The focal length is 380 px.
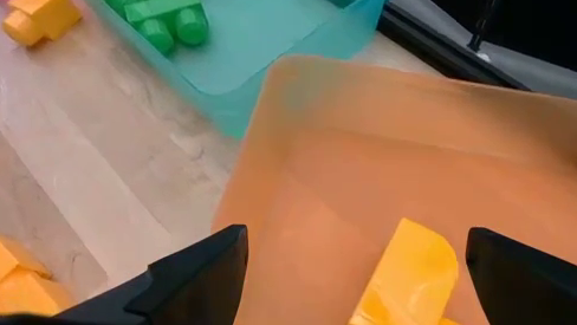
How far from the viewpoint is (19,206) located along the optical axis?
30.2 centimetres

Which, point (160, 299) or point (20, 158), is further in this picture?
point (20, 158)

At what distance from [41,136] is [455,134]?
32.9cm

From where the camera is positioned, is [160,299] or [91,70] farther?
[91,70]

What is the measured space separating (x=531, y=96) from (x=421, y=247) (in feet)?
0.413

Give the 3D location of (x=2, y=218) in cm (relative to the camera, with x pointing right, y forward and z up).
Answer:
(-20.8, 29.8, -4.1)

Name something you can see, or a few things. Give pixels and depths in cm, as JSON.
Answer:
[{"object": "orange tray", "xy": [513, 161], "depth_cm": 27.3}]

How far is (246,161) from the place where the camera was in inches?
9.29

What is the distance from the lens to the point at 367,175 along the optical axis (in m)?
0.285

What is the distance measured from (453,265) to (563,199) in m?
0.140

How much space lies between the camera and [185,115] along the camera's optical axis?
0.329m

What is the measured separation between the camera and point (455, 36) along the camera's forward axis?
58.13 inches

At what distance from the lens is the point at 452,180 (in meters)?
0.274

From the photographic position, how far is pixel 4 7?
0.415 meters

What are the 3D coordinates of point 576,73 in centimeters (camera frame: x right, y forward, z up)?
(106.0, 131.0, 32.8)

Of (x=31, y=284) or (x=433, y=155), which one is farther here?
(x=433, y=155)

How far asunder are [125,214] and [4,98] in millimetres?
171

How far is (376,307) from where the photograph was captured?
0.177 metres
